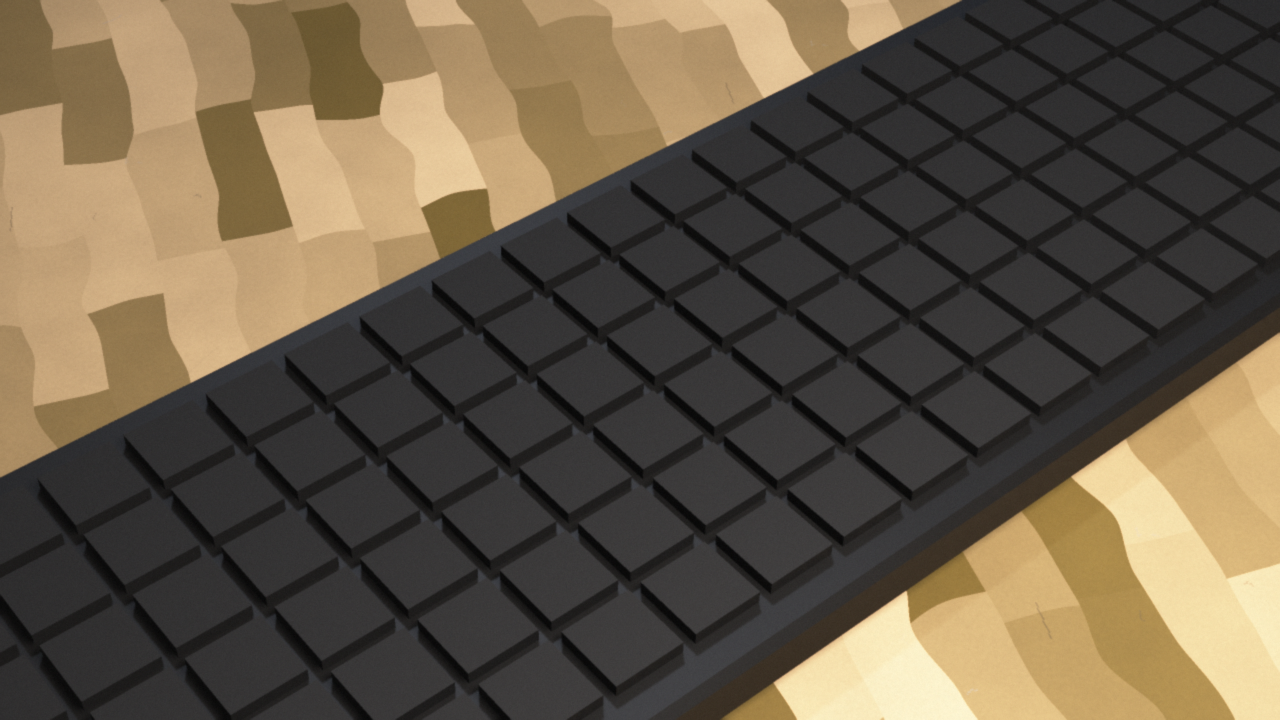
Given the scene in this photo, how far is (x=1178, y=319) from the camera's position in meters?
0.424

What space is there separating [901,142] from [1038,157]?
0.108ft

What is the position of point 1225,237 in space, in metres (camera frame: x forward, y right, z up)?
(0.445, 0.135, 0.028)

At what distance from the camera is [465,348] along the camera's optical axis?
0.411m

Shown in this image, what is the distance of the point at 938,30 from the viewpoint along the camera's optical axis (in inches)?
19.73

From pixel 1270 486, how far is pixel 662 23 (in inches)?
8.36

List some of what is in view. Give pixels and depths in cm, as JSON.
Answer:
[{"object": "keyboard", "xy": [681, 396], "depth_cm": 40.2}]

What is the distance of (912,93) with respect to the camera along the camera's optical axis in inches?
18.99

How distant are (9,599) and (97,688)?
0.094 feet

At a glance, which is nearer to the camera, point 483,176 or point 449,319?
point 449,319

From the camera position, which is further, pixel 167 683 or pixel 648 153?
pixel 648 153

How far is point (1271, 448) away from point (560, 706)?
0.173 meters

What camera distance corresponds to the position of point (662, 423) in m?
0.396

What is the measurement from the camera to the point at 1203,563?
1.294 feet

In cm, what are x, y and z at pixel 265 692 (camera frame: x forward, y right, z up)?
(34.6, -6.7, -5.9)

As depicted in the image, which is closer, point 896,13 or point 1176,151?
point 1176,151

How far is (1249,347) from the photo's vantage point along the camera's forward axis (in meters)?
0.435

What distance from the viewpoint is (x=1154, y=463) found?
1.360 ft
